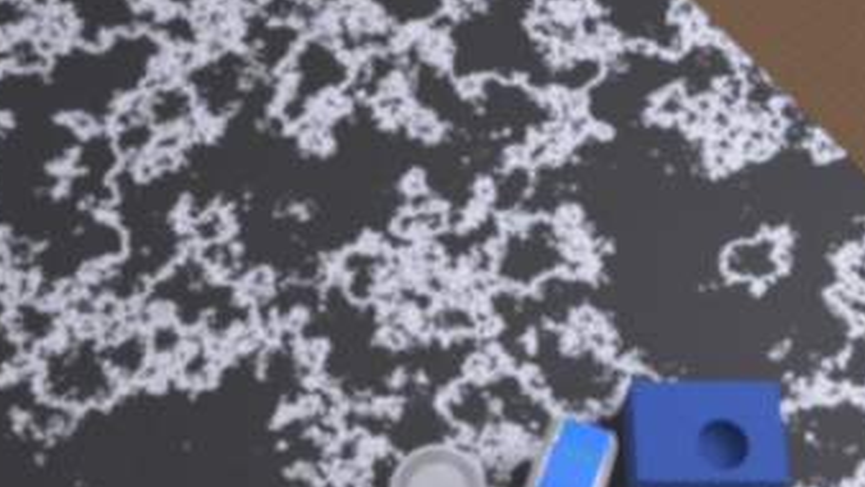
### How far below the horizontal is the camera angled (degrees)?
About 64 deg.

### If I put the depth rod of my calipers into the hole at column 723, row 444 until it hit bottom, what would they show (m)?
About 0.016 m.

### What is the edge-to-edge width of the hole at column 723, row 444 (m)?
About 0.027 m.

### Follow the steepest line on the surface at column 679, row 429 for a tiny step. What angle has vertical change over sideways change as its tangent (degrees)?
About 0 deg.

